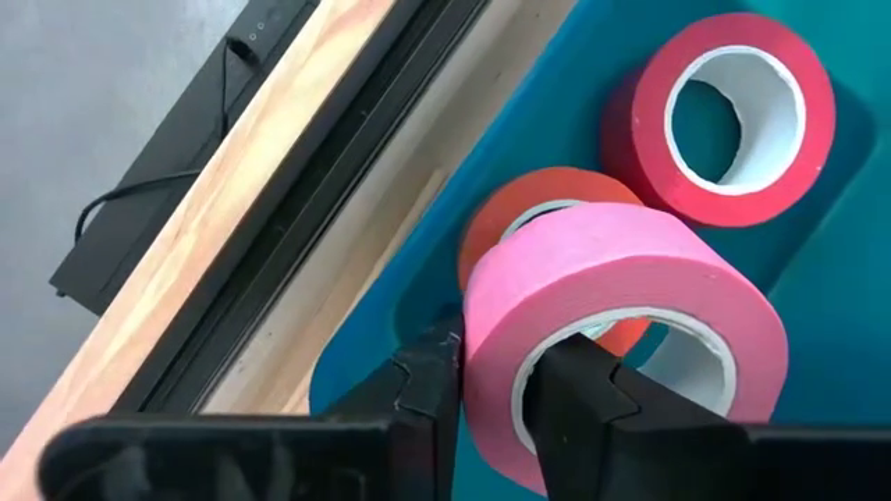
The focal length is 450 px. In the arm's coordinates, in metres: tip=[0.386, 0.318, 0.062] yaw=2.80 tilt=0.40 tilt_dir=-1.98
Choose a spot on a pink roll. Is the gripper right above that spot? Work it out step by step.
Pink roll: at (604, 263)
Spot straight below the gripper: (489, 333)
Offset right in the image ~ 0.015 m
Offset up in the image ~ 0.016 m
Image right, in the arm's axes = (cos(yaw), sin(yaw)) = (cos(2.80), sin(2.80)) = (-0.942, 0.335)
Image up, in the arm's axes = (-sin(yaw), cos(yaw)) = (-0.335, -0.942)
Move = offset right * image right + offset up * image up = 0.015 * (-0.942, 0.335) + 0.016 * (-0.335, -0.942) = (-0.019, -0.010) m
Goal = tip + move = (0.386, 0.318) + (-0.019, -0.010) = (0.367, 0.308) m
Length of the move = sqrt((-0.019)**2 + (-0.010)**2) = 0.021 m
Lined up (within 0.02 m)? 0.021 >= 0.02, so no
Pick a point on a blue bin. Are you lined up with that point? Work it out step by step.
Blue bin: at (812, 255)
Spot straight below the gripper: (489, 333)
Offset right in the image ~ 0.121 m
Offset up in the image ~ 0.021 m
Image right, in the arm's axes = (cos(yaw), sin(yaw)) = (cos(2.80), sin(2.80)) = (-0.942, 0.335)
Image up, in the arm's axes = (-sin(yaw), cos(yaw)) = (-0.335, -0.942)
Move = offset right * image right + offset up * image up = 0.121 * (-0.942, 0.335) + 0.021 * (-0.335, -0.942) = (-0.121, 0.021) m
Goal = tip + move = (0.386, 0.318) + (-0.121, 0.021) = (0.265, 0.339) m
Length of the move = sqrt((-0.121)**2 + 0.021**2) = 0.123 m
Lined up (within 0.02 m)? 0.123 >= 0.02, so no
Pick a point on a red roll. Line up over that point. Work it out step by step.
Red roll: at (738, 53)
Spot straight below the gripper: (489, 333)
Offset right in the image ~ 0.073 m
Offset up in the image ~ 0.077 m
Image right, in the arm's axes = (cos(yaw), sin(yaw)) = (cos(2.80), sin(2.80)) = (-0.942, 0.335)
Image up, in the arm's axes = (-sin(yaw), cos(yaw)) = (-0.335, -0.942)
Move = offset right * image right + offset up * image up = 0.073 * (-0.942, 0.335) + 0.077 * (-0.335, -0.942) = (-0.095, -0.048) m
Goal = tip + move = (0.386, 0.318) + (-0.095, -0.048) = (0.291, 0.270) m
Length of the move = sqrt((-0.095)**2 + (-0.048)**2) = 0.106 m
Lined up before moving (within 0.02 m)? 0.106 >= 0.02, so no
